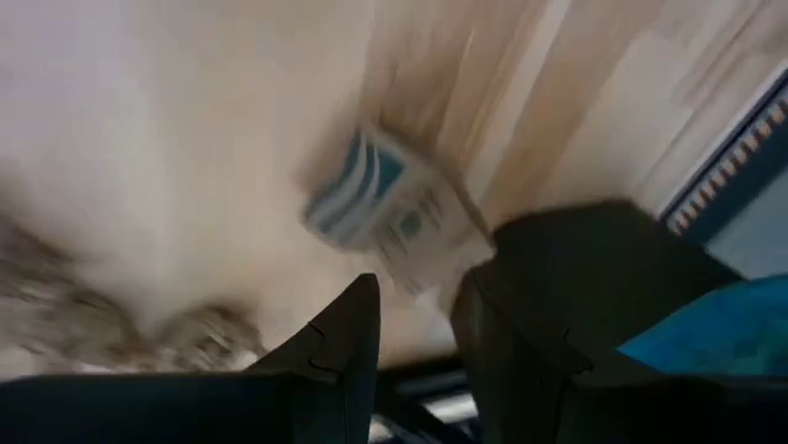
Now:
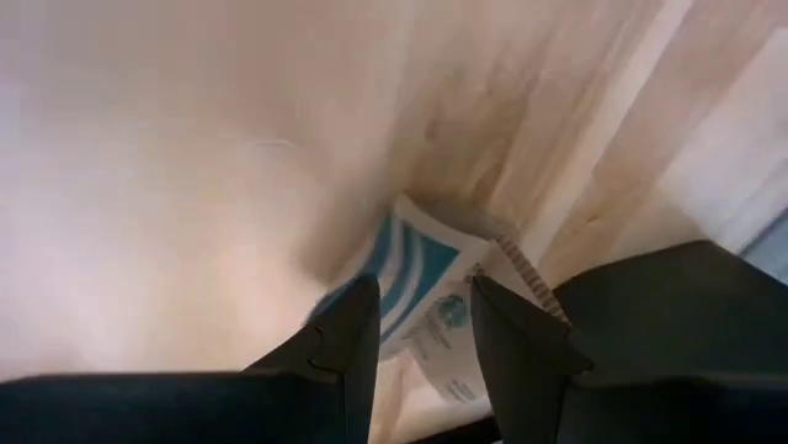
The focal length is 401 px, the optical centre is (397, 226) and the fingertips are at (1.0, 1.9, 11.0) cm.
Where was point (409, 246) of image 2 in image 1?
[371, 160]
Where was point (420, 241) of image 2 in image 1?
[378, 156]
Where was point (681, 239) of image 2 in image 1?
[603, 193]
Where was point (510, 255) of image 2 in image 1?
[456, 191]
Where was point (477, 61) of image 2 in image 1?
[421, 26]
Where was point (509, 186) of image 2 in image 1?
[451, 131]
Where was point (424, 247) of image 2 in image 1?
[380, 160]
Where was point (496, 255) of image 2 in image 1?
[442, 184]
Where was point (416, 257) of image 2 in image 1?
[375, 168]
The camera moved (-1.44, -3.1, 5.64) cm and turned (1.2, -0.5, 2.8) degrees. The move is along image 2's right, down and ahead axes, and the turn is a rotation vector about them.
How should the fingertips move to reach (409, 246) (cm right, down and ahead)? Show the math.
Match in image 1: (371, 160)
Lens distortion: small
With the camera's turn undone = (371, 160) rotated by (-1.2, 0.5, -2.8) degrees = (372, 170)
Parallax in y = 170 - 246 = -76 px
Pixels from centre = 170 - 226 = -56 px
Depth = (focal length · move down - pixels from centre · move ahead) / parallax = (401 · (-3.1) - (-56) · 5.64) / (-76) = (-1243.1 - (-315.84)) / (-76) = -927.26 / (-76) = 12.2 cm
Right of the camera = (x - centre x) · depth / focal length = (409 - 397) · 12.2 / 401 = 0.4 cm
Down from the camera = (y - centre y) · depth / focal length = (246 - 226) · 12.2 / 401 = 0.6 cm
Offset = (right, down, depth) - fingertips = (0.4, 0.6, 12.2) - (1.0, 1.9, 11.0) = (-0.6, -1.3, 1.2) cm
Would closing now pinch that exact spot? no
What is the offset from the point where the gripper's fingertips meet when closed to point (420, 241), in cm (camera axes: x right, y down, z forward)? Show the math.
Match in image 1: (378, 156)
Lens distortion: small
With the camera's turn undone = (378, 156) rotated by (-1.2, 0.5, -2.8) degrees = (378, 166)
Parallax in y = 166 - 241 = -75 px
Pixels from centre = 166 - 226 = -60 px
Depth = (focal length · move down - pixels from centre · move ahead) / parallax = (401 · (-3.1) - (-60) · 5.64) / (-75) = (-1243.1 - (-338.4)) / (-75) = -904.7 / (-75) = 12.1 cm
Right of the camera = (x - centre x) · depth / focal length = (420 - 397) · 12.1 / 401 = 0.7 cm
Down from the camera = (y - centre y) · depth / focal length = (241 - 226) · 12.1 / 401 = 0.5 cm
Offset = (right, down, depth) - fingertips = (0.7, 0.5, 12.1) - (1.0, 1.9, 11.0) = (-0.3, -1.4, 1.1) cm
Would closing now pinch that exact spot? maybe
